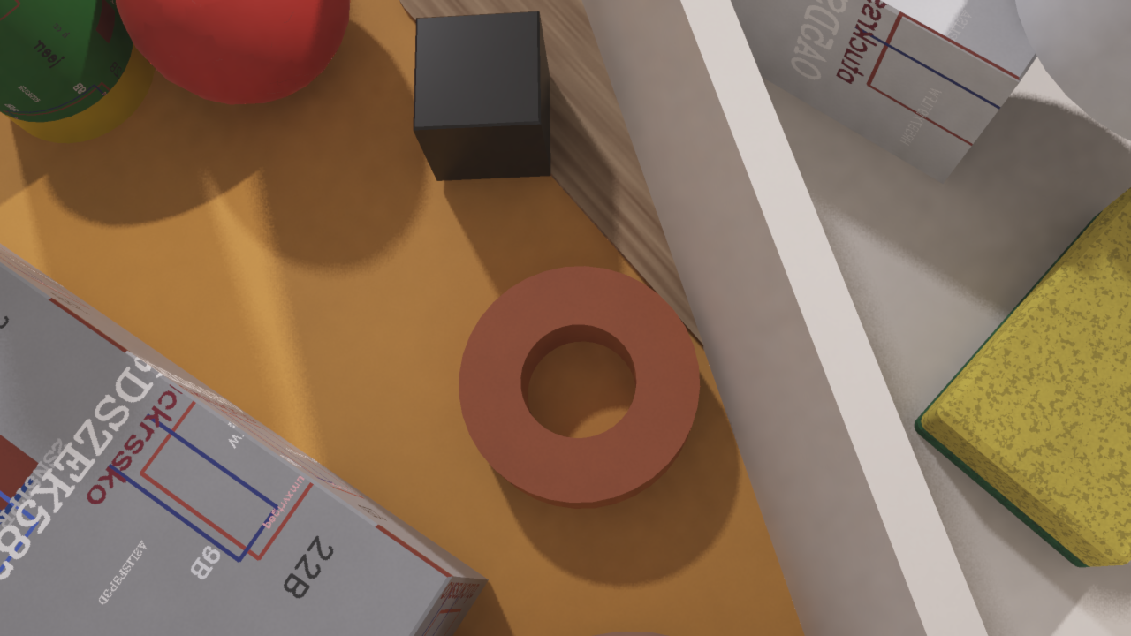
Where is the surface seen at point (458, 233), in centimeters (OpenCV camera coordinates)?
(-3.3, -2.6, 30.1)

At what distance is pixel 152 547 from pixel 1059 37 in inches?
9.47

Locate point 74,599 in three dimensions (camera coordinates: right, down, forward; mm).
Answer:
(-112, 64, 220)

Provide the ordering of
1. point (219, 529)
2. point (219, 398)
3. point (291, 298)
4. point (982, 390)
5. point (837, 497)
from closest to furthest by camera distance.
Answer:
point (837, 497) → point (219, 529) → point (982, 390) → point (219, 398) → point (291, 298)

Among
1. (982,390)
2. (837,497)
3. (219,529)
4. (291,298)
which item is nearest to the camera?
(837,497)

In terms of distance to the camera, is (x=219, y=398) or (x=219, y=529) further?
(x=219, y=398)

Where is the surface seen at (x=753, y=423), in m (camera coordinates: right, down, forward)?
(0.047, 0.026, 0.242)

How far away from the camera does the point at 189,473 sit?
0.742 ft

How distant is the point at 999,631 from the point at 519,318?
153 millimetres

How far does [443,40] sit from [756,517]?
16.2cm

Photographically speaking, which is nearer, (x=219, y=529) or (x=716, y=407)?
(x=219, y=529)

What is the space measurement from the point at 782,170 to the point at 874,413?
4.5 cm

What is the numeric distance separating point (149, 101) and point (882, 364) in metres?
0.25

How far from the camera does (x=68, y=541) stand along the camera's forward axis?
22.4cm

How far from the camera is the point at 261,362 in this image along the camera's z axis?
294mm

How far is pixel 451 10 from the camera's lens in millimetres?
320

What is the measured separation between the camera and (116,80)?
30.6 centimetres

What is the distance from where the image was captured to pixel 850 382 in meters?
0.16

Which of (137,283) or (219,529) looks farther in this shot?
(137,283)

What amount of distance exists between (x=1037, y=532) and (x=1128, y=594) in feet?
0.09

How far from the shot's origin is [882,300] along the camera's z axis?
28.3cm

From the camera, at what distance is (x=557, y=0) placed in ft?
1.05

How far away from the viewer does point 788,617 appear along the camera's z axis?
0.865 ft
